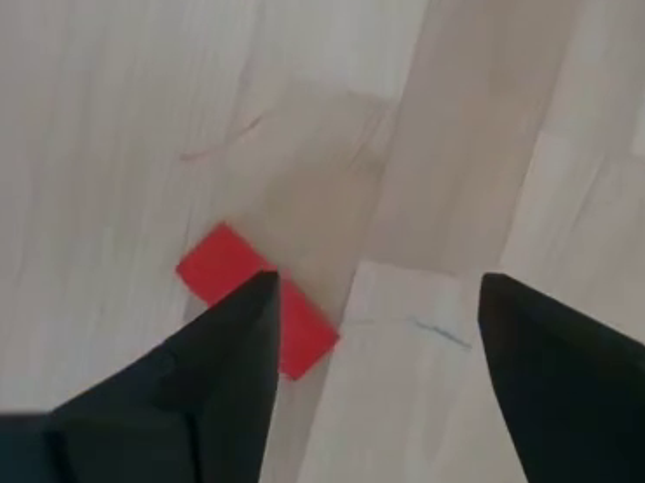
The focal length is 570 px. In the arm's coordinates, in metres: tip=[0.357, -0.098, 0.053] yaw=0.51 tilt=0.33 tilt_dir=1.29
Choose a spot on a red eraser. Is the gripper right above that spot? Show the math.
Red eraser: at (218, 264)
Spot straight below the gripper: (303, 248)
Error right in the image ≈ -0.025 m
Error up in the image ≈ -0.003 m
Image right, in the arm's axes = (cos(yaw), sin(yaw)) = (cos(0.51), sin(0.51)) = (0.873, 0.488)
Image up, in the arm's axes = (-sin(yaw), cos(yaw)) = (-0.488, 0.873)
Move = error right * image right + error up * image up = -0.025 * (0.873, 0.488) + (-0.003) * (-0.488, 0.873) = (-0.020, -0.015) m
New position = tip + move = (0.357, -0.098) + (-0.020, -0.015) = (0.337, -0.113) m
Distance to move = sqrt((-0.020)^2 + (-0.015)^2) = 0.025 m
Lined up (within 0.02 m)? 0.025 >= 0.02, so no
